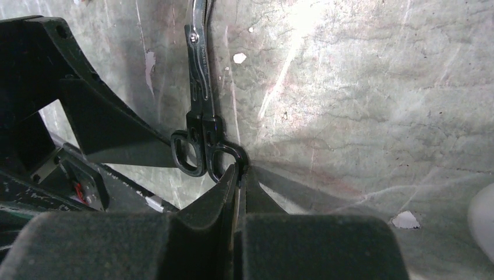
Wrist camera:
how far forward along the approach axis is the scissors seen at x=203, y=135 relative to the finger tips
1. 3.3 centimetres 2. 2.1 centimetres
2
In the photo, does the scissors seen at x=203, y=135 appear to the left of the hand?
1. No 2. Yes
2
